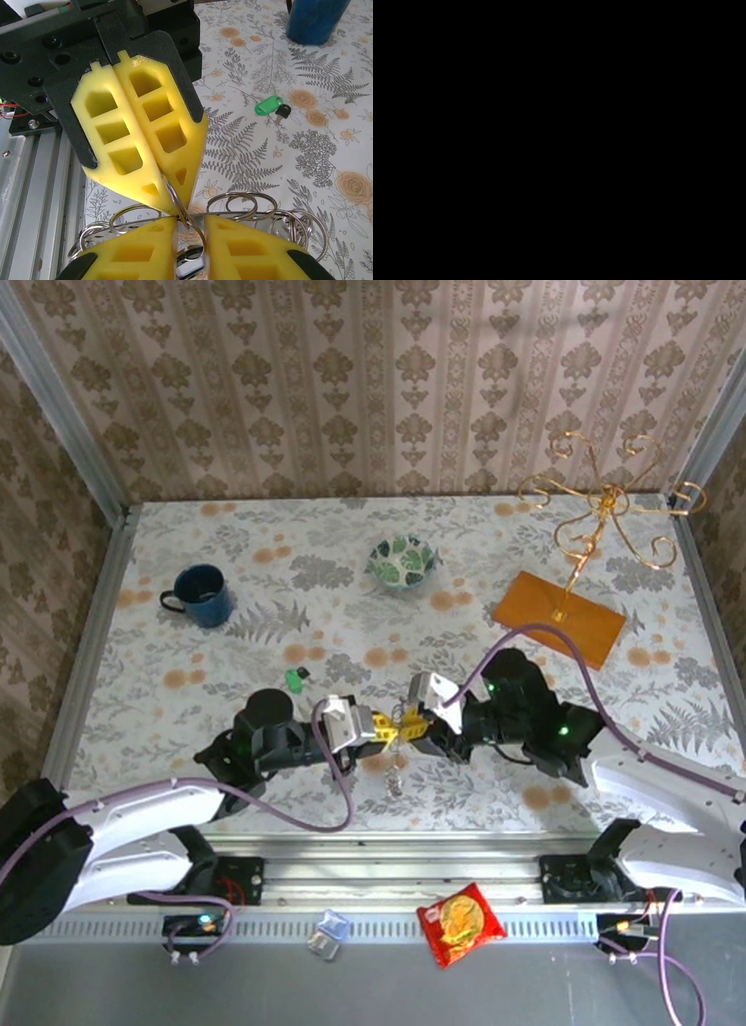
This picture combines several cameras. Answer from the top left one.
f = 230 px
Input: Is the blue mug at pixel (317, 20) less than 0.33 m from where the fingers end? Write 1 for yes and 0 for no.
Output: 0
